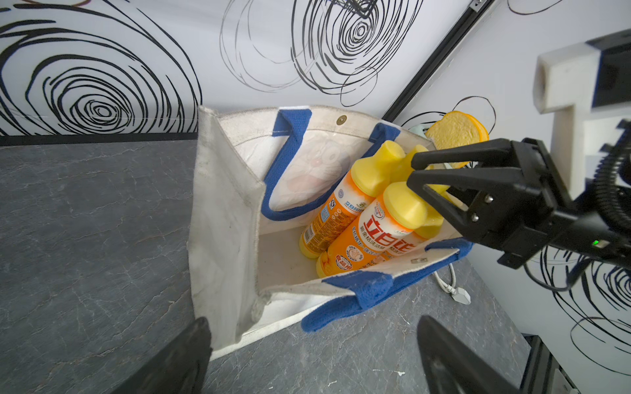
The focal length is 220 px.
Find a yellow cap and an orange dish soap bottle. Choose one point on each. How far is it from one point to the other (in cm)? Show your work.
Yellow cap: at (406, 207), depth ≈ 22.9 cm
Orange dish soap bottle: at (364, 182), depth ≈ 26.8 cm
Offset in the image plane ≈ 4.3 cm
Depth offset = 26.8 − 22.9 = 3.9 cm
Total distance = √(offset in the image plane² + depth offset²) = √(4.3² + 3.9²) = 5.8 cm
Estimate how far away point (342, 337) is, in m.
0.359
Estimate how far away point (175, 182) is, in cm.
36.9
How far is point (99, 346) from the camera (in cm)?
23.8
